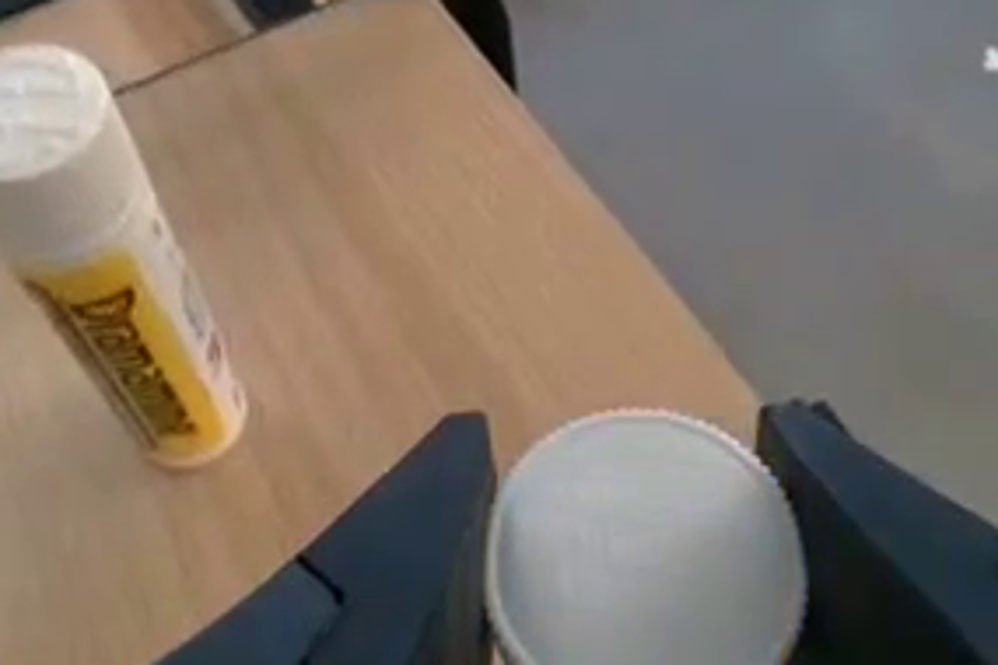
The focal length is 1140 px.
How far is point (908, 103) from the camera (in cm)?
147.6
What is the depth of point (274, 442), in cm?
16.6
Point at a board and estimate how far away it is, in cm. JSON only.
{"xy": [397, 232], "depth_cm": 18.5}
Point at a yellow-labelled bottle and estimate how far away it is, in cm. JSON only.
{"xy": [82, 246], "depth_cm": 11.8}
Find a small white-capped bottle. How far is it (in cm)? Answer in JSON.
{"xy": [646, 575], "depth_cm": 8.9}
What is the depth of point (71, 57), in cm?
11.8
